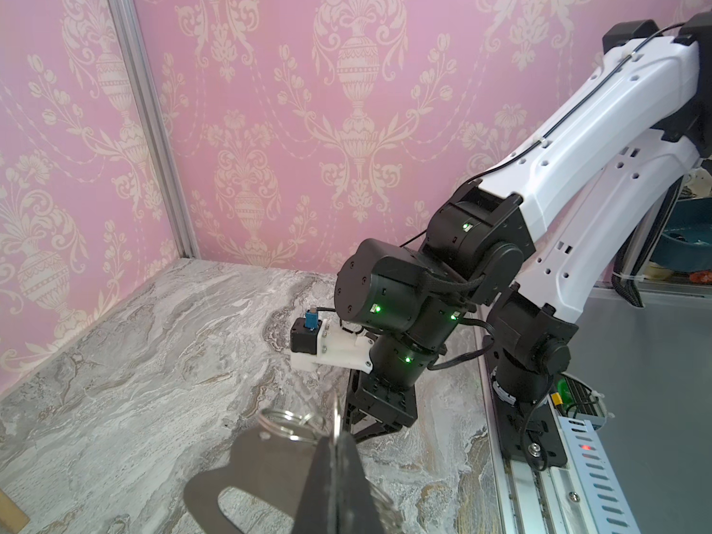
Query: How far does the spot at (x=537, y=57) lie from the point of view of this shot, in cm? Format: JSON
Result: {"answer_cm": 55.7}
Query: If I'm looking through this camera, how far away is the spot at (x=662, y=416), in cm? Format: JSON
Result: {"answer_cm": 44.6}
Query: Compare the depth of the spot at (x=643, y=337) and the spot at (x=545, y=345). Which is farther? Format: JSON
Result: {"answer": "spot at (x=643, y=337)"}
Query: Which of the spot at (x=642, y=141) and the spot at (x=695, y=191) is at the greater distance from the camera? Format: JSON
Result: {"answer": "spot at (x=695, y=191)"}
